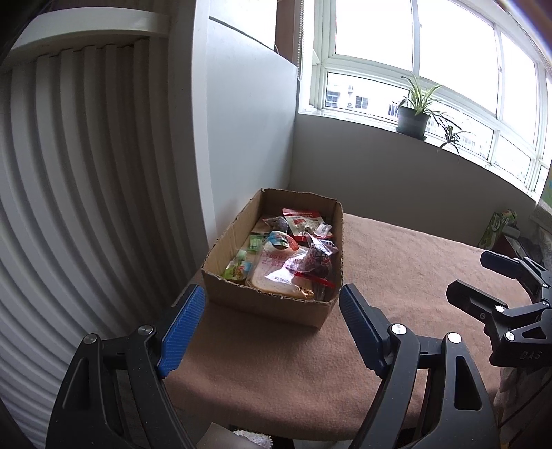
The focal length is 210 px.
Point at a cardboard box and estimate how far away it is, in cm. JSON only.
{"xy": [269, 201], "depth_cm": 45.3}
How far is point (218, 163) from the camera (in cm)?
33.4
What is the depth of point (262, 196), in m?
0.441
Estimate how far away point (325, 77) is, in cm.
119.9
